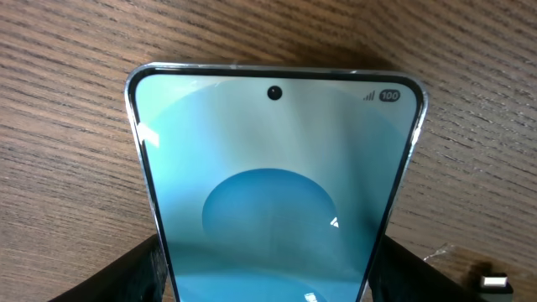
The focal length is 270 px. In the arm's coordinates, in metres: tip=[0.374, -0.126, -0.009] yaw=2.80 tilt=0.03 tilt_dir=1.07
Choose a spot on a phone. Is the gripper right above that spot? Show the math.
Phone: at (274, 145)
Going straight down, the gripper lands at: (266, 248)
Gap right in the picture ~ 0.001 m
Gap up in the picture ~ 0.045 m
Picture right, in the arm's axes = (cos(yaw), sin(yaw)) = (cos(2.80), sin(2.80)) = (-0.942, 0.335)
Picture up, in the arm's axes = (-sin(yaw), cos(yaw)) = (-0.335, -0.942)
Move = gap right * picture right + gap up * picture up = 0.001 * (-0.942, 0.335) + 0.045 * (-0.335, -0.942) = (-0.016, -0.042) m
Goal = tip + move = (0.374, -0.126) + (-0.016, -0.042) = (0.358, -0.168) m
Distance to move = sqrt((-0.016)**2 + (-0.042)**2) = 0.045 m
Lined up (within 0.02 m)? 0.045 >= 0.02, so no
